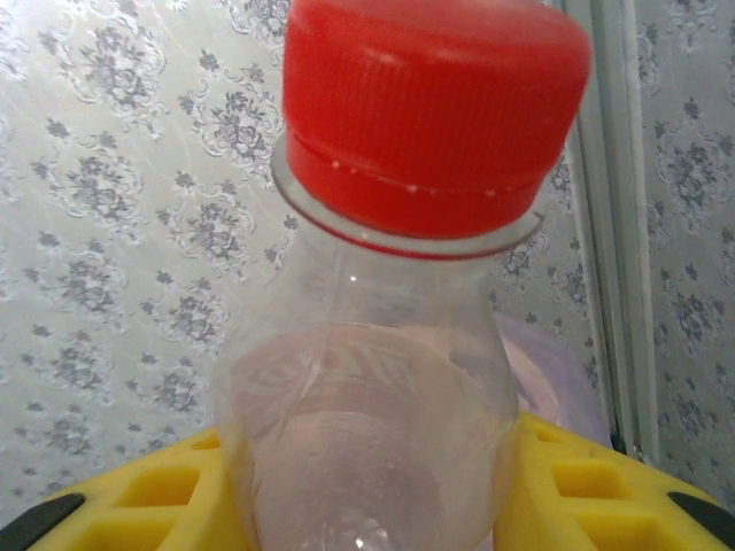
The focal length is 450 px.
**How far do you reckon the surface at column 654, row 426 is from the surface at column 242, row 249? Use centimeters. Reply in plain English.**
That's roughly 48.9 centimeters.

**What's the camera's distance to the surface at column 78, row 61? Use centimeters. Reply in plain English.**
Maybe 29.2 centimeters.

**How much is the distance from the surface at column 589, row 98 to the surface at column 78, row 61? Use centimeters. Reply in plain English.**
They're about 35.9 centimeters apart.

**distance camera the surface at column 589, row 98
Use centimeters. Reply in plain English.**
The surface at column 589, row 98 sits about 33.3 centimeters away.

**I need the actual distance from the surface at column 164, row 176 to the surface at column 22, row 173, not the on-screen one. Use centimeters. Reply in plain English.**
Approximately 9.7 centimeters.

